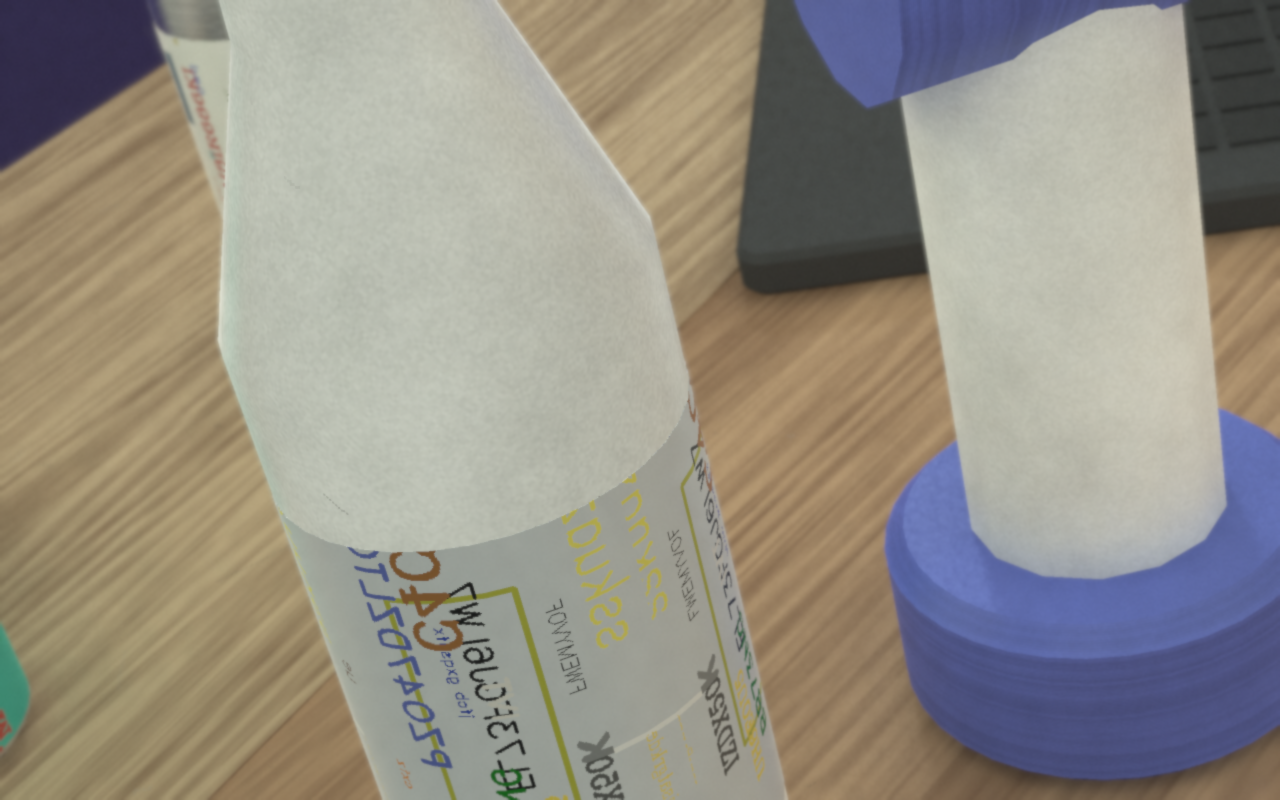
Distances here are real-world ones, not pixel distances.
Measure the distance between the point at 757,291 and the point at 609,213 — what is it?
27.2cm

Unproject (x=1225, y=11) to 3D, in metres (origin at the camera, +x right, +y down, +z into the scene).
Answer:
(0.159, -0.106, 0.607)

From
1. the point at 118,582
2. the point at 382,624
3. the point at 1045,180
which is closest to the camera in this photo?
the point at 382,624

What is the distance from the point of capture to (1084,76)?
33.1cm

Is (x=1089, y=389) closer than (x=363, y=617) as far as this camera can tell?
No

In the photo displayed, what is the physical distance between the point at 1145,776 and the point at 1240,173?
0.200m

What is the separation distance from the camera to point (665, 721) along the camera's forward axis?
1.012 ft

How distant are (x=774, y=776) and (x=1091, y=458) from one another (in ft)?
0.254

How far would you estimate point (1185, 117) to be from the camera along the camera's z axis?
13.69 inches

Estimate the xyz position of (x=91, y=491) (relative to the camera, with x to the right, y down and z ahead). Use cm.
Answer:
(-13.4, 2.2, 54.4)

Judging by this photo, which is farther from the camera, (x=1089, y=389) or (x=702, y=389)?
(x=702, y=389)

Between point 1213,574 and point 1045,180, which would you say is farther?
point 1213,574

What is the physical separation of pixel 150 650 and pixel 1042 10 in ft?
0.837

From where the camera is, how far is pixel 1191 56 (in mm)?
588

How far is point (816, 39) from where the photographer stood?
35.4 cm

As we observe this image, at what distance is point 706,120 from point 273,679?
0.249 metres

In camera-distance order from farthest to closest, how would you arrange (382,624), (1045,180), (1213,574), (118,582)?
(118,582)
(1213,574)
(1045,180)
(382,624)

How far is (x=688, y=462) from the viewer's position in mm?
302

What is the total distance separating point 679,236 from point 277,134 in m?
0.325

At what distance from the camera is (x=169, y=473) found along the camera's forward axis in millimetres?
543

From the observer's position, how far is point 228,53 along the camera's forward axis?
534 mm

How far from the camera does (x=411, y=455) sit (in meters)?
0.278

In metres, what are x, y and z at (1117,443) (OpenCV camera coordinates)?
(0.078, 0.007, 0.366)
